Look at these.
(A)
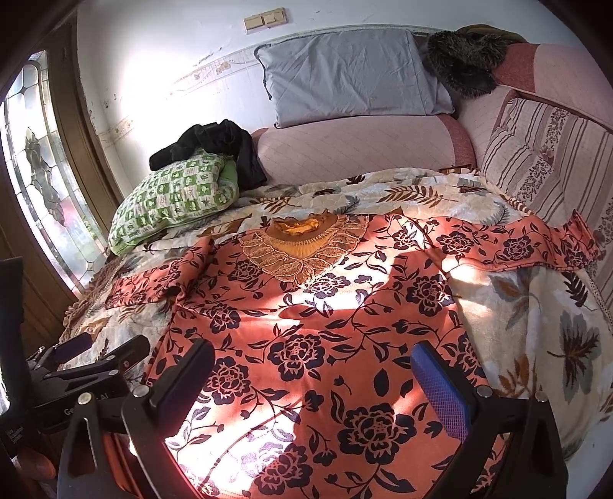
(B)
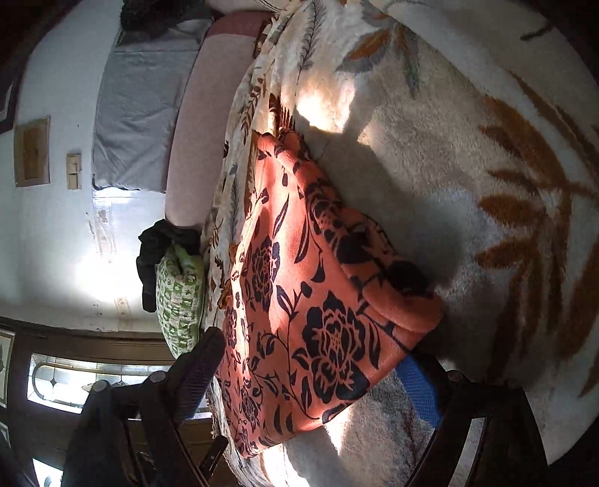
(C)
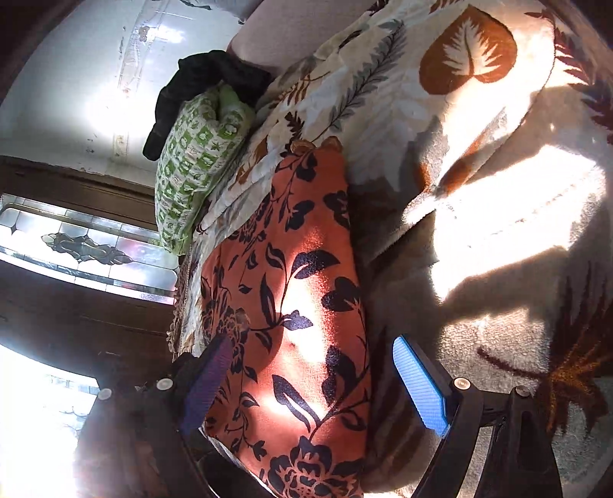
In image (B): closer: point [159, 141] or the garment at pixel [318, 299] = garment at pixel [318, 299]
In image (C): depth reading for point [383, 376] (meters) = 0.13
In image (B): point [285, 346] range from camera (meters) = 0.18
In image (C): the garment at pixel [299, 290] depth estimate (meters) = 0.14
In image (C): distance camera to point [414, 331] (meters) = 0.13
